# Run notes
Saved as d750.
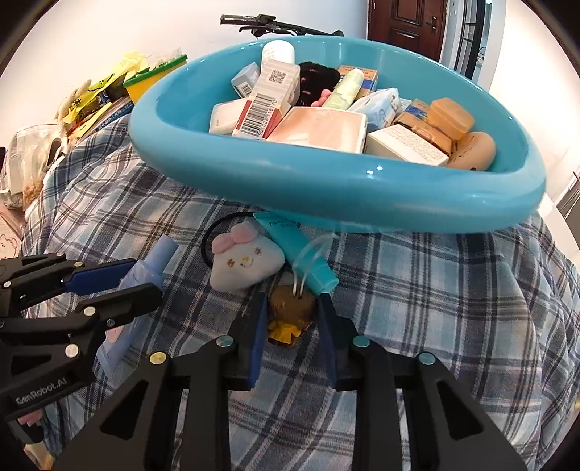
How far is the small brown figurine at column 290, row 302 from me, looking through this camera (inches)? The depth is 4.5 inches.
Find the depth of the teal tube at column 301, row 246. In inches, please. Roughly 5.3 inches.
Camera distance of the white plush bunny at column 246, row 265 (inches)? Depth: 4.9 inches.
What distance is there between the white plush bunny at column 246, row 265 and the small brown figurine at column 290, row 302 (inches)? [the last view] roughly 1.3 inches
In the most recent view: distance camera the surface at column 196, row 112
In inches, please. About 6.9 inches.
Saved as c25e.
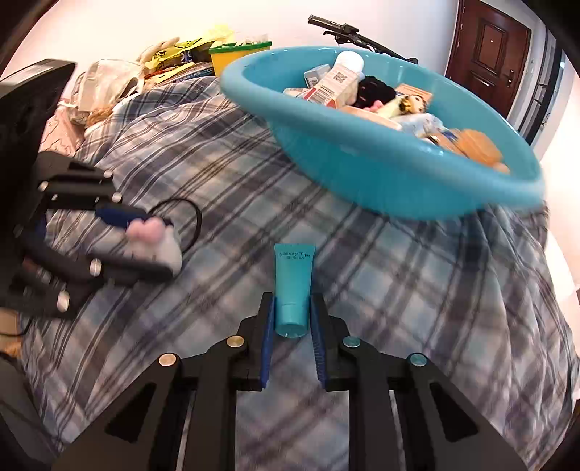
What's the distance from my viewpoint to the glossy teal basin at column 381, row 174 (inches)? It's about 4.5 inches away.
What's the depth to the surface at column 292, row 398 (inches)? 4.2 inches or so.
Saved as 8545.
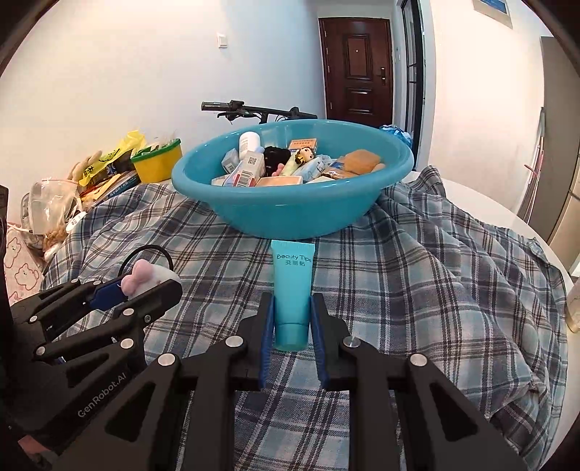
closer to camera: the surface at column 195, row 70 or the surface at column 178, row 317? The surface at column 178, row 317.
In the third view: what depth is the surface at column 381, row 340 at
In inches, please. The depth is 6.6 inches.
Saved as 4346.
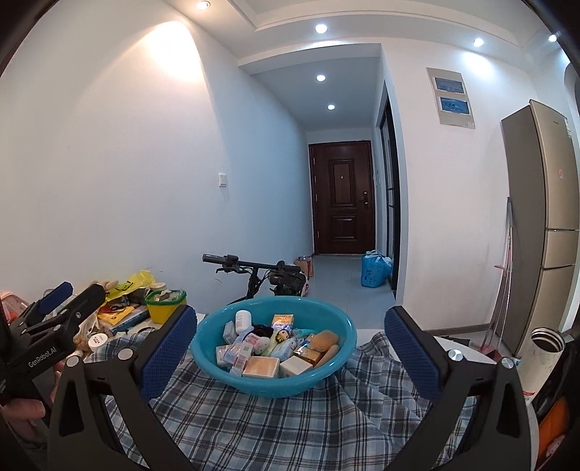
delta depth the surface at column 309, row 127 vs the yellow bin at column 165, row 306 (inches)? Around 124.1 inches deeper.
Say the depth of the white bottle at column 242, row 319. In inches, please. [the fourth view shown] Estimated at 20.0 inches.
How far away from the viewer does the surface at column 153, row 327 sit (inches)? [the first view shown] It's roughly 5.0 inches from the lens.
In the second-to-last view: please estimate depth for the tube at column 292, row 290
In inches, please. Depth: 4.6 inches.
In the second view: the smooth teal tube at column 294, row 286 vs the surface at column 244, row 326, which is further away It would be the smooth teal tube at column 294, row 286.
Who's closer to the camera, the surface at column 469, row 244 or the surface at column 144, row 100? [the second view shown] The nearer one is the surface at column 469, row 244.
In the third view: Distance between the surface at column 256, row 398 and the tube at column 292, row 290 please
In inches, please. About 4.0 inches, straight-line.
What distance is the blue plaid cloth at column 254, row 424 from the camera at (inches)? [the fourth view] That's 11.0 inches.
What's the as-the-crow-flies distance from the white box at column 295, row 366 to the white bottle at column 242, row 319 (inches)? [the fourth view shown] Roughly 7.4 inches in a straight line.
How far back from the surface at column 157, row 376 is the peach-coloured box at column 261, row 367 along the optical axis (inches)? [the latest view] Around 11.8 inches deeper.
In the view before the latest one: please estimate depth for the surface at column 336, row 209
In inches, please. The camera is 8.7 inches from the surface at column 336, row 209.
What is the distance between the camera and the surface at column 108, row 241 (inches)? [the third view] It's 12.2 inches away.
